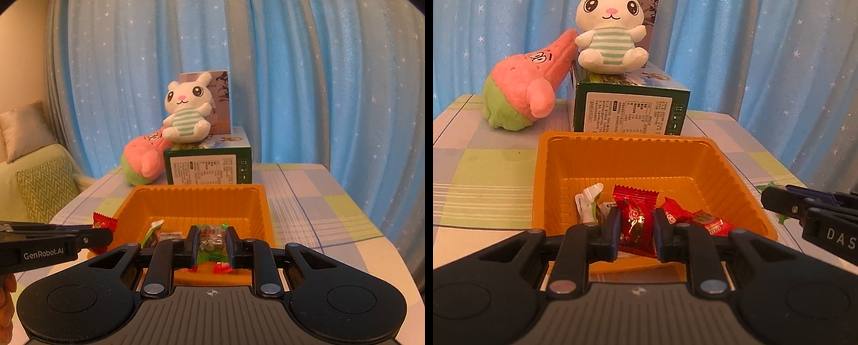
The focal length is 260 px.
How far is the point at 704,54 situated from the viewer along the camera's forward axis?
0.744 m

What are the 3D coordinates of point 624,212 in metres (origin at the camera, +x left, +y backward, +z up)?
(0.012, -0.152, -0.024)

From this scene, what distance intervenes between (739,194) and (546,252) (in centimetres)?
30.2

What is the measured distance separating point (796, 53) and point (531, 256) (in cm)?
91.8

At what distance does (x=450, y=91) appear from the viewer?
758 millimetres

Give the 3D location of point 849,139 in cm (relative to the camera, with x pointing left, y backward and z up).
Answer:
(-89.4, -85.7, 12.0)

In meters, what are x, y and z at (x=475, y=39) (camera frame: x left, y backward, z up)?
(0.563, -0.627, 0.425)

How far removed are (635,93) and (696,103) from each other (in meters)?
0.462

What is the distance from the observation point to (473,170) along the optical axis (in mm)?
341

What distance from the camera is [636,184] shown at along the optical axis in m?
0.400

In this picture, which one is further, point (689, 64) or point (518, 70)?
point (689, 64)

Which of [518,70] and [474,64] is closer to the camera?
[518,70]

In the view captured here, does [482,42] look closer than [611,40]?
No

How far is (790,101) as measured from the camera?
76.7 centimetres

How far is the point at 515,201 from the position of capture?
1.050 feet

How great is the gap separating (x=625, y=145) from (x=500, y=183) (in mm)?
197

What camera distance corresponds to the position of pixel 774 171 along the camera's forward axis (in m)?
0.533

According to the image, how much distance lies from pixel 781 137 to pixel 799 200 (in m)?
0.800

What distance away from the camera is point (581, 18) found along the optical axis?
380 mm

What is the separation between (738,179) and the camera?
35.4 centimetres

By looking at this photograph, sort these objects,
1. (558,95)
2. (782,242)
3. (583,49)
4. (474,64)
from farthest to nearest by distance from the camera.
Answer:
(474,64), (558,95), (583,49), (782,242)

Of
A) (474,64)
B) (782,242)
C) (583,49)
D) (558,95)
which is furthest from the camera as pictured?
(474,64)

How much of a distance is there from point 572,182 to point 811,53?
82.5cm
